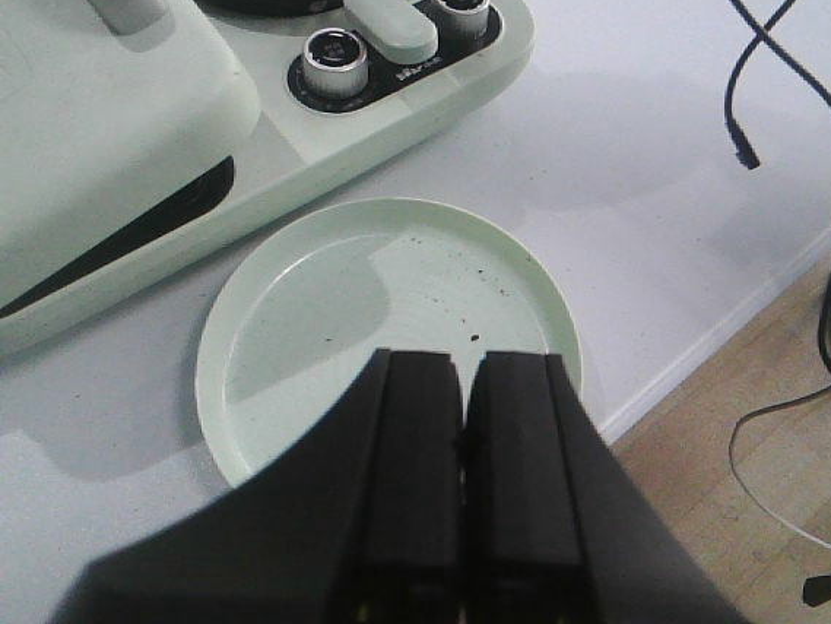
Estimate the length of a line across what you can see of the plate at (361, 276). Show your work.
Actual span ≈ 18.1 cm
Edges: (196, 370), (545, 272)
Apparent span = √((545 − 196)² + (370 − 272)²) = 362 px
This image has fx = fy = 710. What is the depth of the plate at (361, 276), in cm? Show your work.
Depth = focal length × actual span / apparent span = 710 × 18.1 / 362 = 35.5 cm
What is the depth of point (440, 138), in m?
0.456
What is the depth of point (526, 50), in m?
0.422
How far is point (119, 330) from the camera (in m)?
0.363
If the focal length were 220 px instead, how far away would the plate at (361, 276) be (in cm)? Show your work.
Depth = focal length × actual span / apparent span = 220 × 18.1 / 362 = 11.0 cm
